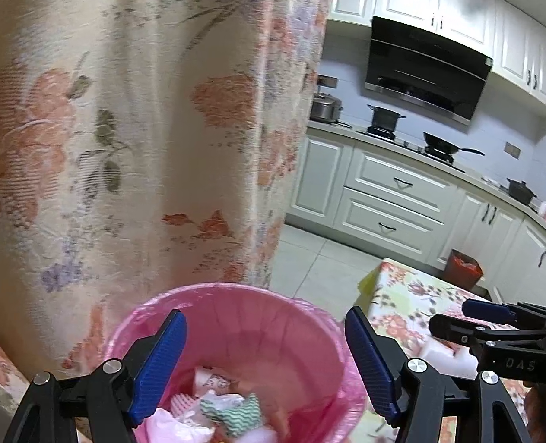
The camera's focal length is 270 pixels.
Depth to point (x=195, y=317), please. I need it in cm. The depth is 30cm.
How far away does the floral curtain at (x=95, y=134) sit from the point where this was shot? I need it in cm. It's roughly 17cm from the lens.
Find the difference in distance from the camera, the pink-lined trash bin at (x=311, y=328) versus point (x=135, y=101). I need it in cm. About 9cm further away.
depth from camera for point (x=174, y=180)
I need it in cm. 28cm.
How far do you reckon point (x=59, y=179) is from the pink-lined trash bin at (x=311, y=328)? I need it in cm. My estimate is 28cm.
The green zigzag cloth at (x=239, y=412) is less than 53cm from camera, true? Yes.
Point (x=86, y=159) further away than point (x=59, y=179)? Yes.
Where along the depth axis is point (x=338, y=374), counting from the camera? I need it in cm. Maybe 21cm.
